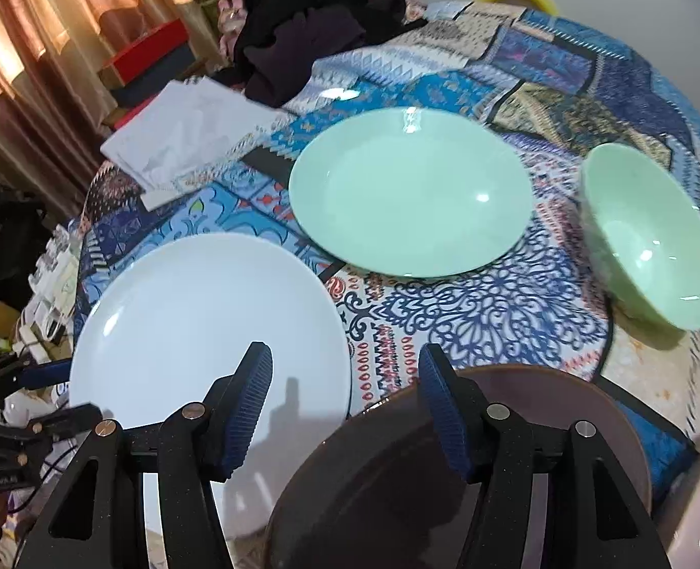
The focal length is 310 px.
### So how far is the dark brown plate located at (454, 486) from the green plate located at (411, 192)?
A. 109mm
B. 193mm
B

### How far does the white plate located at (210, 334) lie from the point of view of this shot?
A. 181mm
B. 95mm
A

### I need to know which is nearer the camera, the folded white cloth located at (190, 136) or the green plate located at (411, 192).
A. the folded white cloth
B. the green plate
B

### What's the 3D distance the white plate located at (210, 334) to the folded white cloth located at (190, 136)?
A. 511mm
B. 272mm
A

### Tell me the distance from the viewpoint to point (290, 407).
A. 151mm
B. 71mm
A

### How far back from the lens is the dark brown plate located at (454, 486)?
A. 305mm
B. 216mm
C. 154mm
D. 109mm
D

